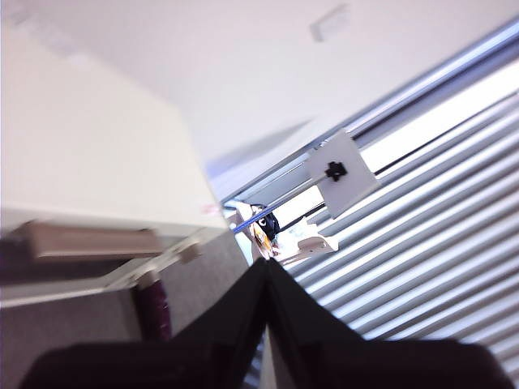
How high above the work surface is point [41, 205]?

roughly 0.0 inches

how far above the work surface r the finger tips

roughly 5.6 inches

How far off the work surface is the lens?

roughly 7.4 inches

